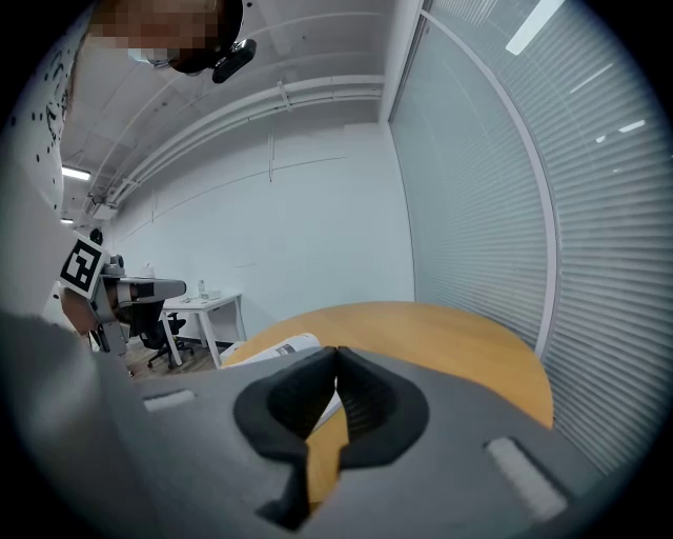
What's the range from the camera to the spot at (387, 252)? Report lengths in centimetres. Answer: The depth of the spot at (387, 252) is 160.4cm.
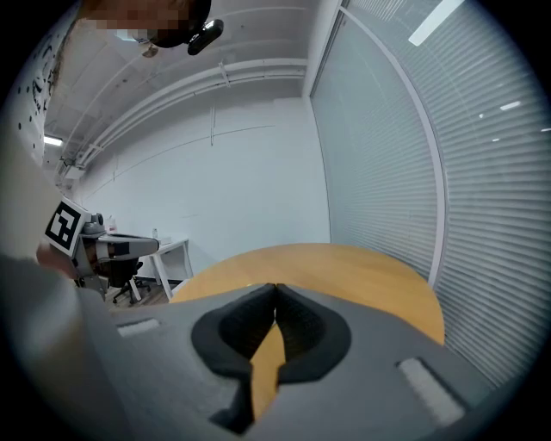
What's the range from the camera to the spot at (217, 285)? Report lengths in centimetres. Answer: The depth of the spot at (217, 285) is 48.9cm.
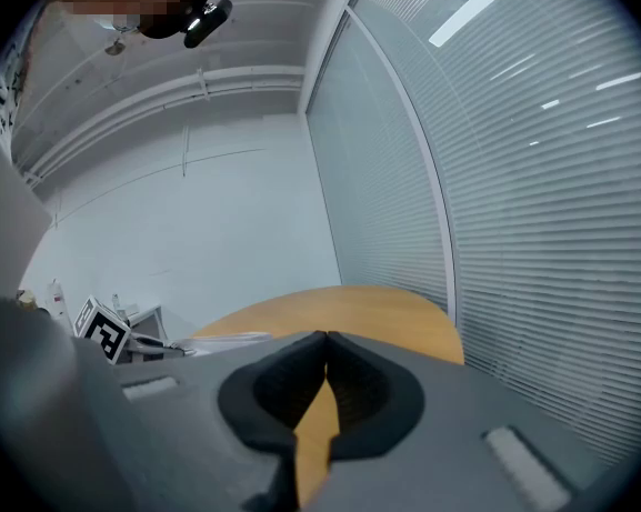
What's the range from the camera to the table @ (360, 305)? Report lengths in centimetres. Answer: The depth of the table @ (360, 305) is 64.7cm.
